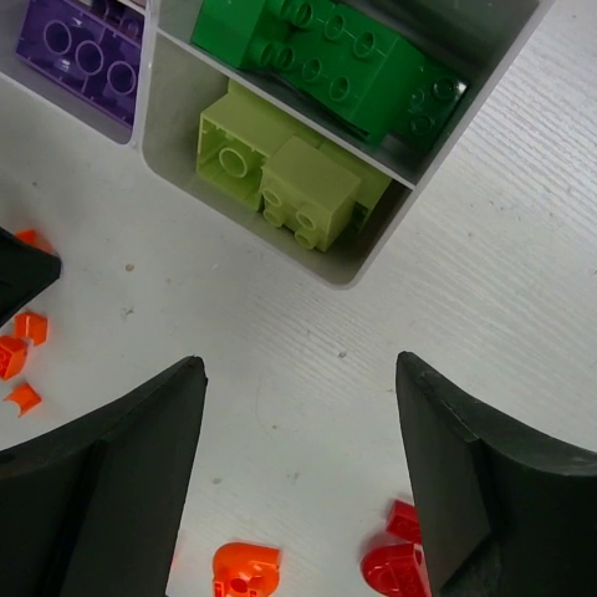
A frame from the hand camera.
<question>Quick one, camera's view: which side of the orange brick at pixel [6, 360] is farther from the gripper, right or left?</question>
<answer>left</answer>
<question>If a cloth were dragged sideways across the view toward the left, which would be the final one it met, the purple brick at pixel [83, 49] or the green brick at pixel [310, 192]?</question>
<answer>the purple brick</answer>
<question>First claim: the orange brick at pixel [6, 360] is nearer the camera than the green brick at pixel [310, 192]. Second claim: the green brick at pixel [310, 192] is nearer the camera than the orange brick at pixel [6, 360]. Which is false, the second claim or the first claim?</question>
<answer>the first claim</answer>
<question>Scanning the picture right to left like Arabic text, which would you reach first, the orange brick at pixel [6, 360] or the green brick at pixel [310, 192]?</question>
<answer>the green brick</answer>
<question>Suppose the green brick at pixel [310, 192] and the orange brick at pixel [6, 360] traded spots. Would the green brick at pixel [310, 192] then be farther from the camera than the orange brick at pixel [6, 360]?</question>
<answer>yes</answer>
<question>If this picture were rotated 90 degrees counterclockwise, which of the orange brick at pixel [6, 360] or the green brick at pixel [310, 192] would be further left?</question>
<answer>the green brick</answer>
